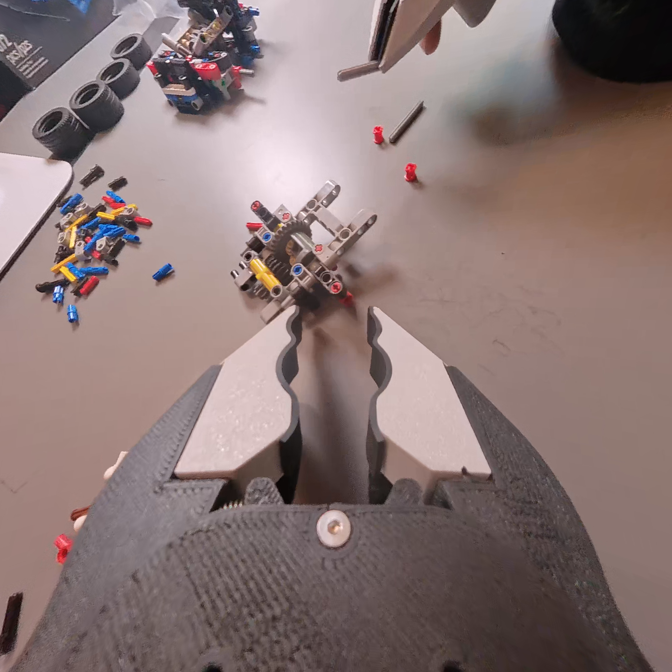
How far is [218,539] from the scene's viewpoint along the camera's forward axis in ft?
0.159

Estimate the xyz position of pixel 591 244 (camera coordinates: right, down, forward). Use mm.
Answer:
(133, -47, 147)

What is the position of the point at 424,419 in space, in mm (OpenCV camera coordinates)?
(24, 23, 76)

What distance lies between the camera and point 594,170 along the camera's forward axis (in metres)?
0.160

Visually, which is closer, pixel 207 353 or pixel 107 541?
pixel 107 541

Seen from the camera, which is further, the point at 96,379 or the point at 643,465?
the point at 96,379

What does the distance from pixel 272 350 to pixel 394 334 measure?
4.7 cm

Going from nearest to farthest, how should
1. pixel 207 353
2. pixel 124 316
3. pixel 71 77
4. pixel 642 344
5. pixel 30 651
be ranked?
1. pixel 30 651
2. pixel 642 344
3. pixel 207 353
4. pixel 124 316
5. pixel 71 77

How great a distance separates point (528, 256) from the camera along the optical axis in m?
0.152

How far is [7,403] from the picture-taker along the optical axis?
0.199 meters

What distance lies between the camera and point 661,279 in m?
0.134

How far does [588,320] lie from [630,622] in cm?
11.6

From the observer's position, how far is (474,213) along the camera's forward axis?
0.168 meters

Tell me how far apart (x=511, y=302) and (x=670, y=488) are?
0.093 meters

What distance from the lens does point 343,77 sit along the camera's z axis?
147mm

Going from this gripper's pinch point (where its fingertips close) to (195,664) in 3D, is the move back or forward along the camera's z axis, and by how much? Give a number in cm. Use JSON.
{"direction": "back", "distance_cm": 11.6}

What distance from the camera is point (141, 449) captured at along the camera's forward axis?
6.7 centimetres

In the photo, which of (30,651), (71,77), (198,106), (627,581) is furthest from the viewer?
(71,77)

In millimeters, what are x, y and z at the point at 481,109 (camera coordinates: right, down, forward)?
(99, -155, 193)

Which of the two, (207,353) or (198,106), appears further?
(198,106)

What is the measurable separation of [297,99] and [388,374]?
267 millimetres

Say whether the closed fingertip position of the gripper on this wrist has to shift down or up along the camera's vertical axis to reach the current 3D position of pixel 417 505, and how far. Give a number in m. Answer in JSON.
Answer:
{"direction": "down", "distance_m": 0.048}

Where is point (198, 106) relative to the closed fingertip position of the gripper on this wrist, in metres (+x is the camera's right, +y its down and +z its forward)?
(-0.126, -0.195, 0.105)

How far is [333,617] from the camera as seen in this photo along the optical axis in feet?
0.133

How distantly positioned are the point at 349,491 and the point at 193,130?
1.059 feet

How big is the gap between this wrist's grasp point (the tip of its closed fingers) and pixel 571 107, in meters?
0.198

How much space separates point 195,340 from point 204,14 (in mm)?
312
